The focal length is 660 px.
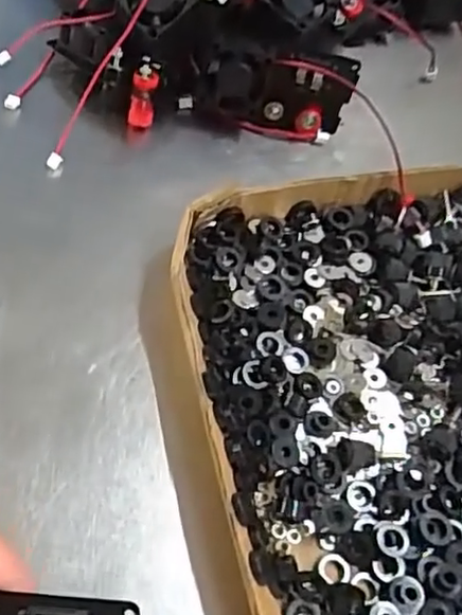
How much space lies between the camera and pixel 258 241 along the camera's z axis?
0.376m

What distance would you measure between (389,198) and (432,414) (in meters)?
0.129

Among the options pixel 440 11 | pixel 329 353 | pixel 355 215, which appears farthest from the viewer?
pixel 440 11

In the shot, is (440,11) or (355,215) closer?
(355,215)

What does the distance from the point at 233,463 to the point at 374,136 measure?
241mm

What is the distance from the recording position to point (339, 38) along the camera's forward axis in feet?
1.484

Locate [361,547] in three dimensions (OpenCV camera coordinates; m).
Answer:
(0.059, 0.112, 0.315)

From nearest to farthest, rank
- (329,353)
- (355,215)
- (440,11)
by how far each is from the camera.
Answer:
(329,353) < (355,215) < (440,11)

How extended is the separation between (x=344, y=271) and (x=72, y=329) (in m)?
0.154

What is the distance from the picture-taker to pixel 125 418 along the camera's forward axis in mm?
332

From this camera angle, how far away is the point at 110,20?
1.353ft

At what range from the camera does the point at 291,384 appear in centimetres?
33.9

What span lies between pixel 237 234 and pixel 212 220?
0.016 meters

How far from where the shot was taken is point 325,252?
0.382 meters

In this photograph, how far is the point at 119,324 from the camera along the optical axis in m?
0.360

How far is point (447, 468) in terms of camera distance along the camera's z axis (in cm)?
34.0

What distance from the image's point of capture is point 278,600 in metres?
0.295

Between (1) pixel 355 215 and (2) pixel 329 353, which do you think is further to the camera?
(1) pixel 355 215

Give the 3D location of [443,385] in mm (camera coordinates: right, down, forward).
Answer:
(107, 41, 360)

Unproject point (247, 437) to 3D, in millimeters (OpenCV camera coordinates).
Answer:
(7, 63, 318)

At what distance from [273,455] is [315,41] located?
0.844ft

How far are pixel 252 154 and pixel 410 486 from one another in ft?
0.732
